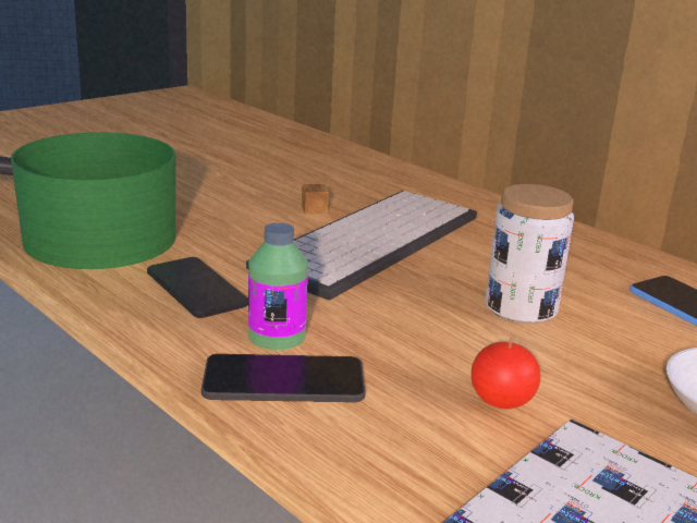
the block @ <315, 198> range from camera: 1.3 m
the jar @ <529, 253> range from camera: 1.0 m
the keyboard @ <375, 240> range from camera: 1.2 m
